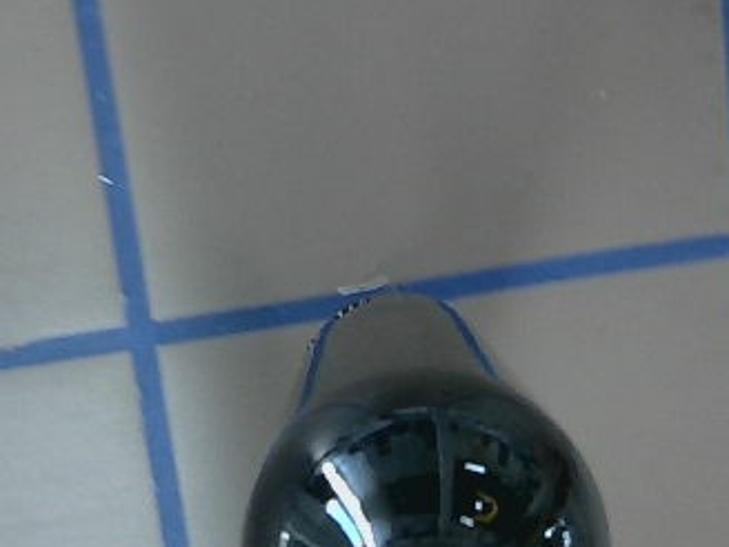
Taking 20 inches as the threshold, is point x=358, y=50 beyond it from the camera? Reply YES or NO.

NO

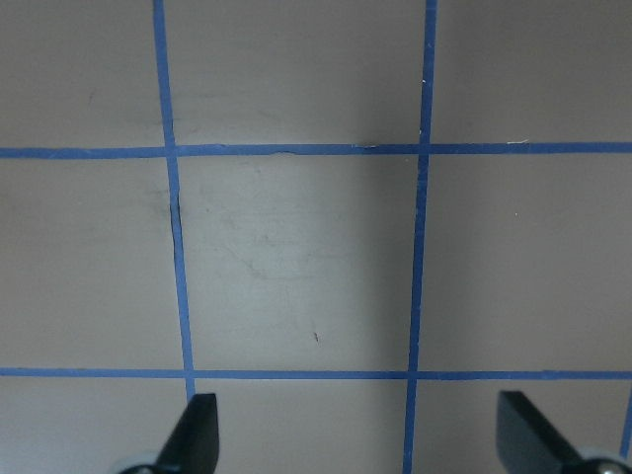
Taking 40 inches as the threshold, is point x=355, y=260 beyond it from the camera? Reply YES or NO.

NO

